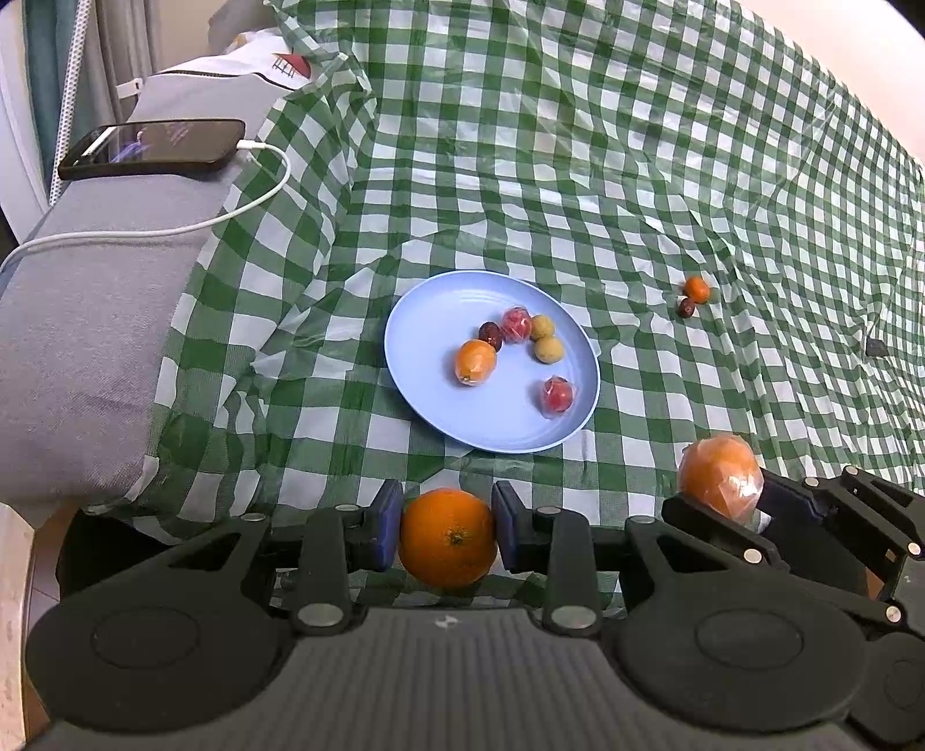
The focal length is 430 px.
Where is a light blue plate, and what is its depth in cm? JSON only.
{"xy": [509, 427], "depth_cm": 36.1}
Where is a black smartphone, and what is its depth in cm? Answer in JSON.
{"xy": [154, 147], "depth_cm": 23.8}
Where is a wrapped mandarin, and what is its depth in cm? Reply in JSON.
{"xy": [474, 360], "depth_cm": 35.9}
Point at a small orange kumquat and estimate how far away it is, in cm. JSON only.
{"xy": [695, 288], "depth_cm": 50.5}
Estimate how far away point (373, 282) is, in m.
0.418
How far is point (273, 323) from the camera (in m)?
0.271
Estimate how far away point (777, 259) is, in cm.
60.8
